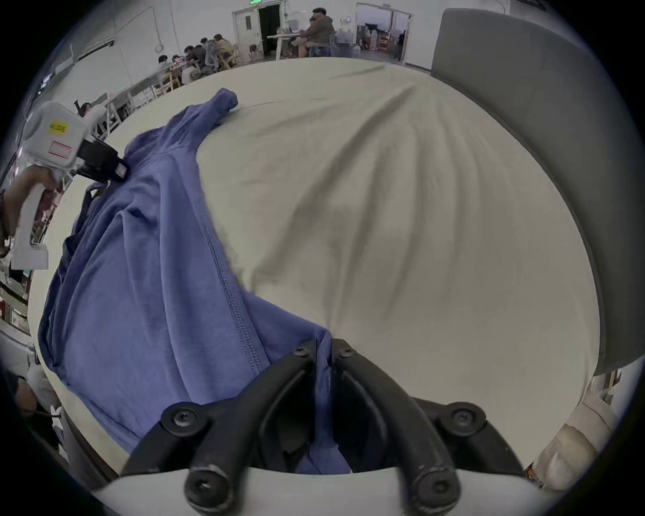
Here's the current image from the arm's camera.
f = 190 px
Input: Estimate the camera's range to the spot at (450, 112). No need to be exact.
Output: Approximately 0.33 m.
